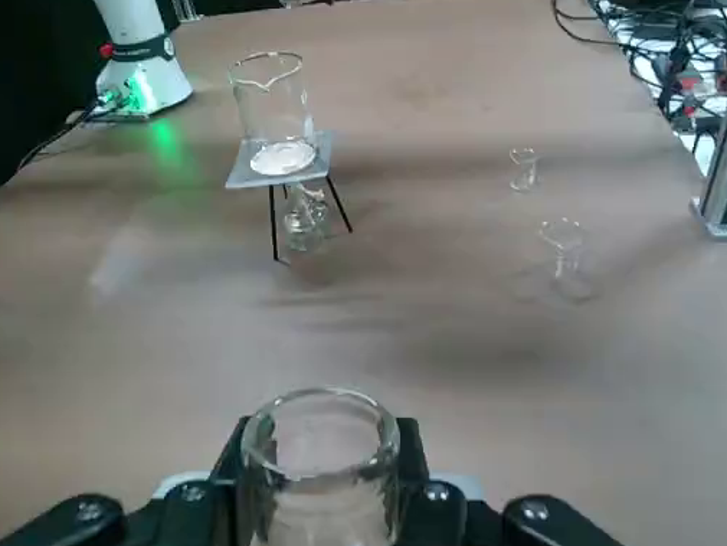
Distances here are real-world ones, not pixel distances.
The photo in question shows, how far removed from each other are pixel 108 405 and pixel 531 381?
17.75 inches

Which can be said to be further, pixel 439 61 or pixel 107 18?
pixel 439 61

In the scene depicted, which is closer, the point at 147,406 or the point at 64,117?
the point at 147,406

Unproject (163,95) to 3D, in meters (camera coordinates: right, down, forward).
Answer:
(-0.432, -0.383, 1.181)

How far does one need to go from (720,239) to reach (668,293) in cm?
12.4

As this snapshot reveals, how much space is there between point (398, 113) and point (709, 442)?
0.759m

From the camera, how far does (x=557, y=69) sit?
1110mm

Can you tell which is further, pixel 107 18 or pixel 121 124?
pixel 121 124

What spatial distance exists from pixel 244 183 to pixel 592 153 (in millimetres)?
541

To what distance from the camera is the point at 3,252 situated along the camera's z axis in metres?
0.865

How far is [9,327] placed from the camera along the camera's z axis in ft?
2.394

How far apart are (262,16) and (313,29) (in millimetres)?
264

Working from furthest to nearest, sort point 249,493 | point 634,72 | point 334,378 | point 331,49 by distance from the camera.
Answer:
point 331,49, point 634,72, point 334,378, point 249,493

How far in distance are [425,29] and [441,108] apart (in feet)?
1.539

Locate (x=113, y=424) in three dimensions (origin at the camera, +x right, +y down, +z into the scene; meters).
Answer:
(-0.264, 0.159, 0.591)

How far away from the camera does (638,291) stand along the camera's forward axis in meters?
0.634

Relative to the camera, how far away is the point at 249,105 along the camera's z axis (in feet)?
2.104

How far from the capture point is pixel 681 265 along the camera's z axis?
655 mm

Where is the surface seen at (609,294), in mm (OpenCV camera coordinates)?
(281, 24, 637)

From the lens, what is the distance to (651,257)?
2.209ft

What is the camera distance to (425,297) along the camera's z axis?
0.671 metres

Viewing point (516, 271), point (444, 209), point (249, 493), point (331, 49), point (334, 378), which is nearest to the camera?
point (249, 493)

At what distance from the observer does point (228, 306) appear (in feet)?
2.317
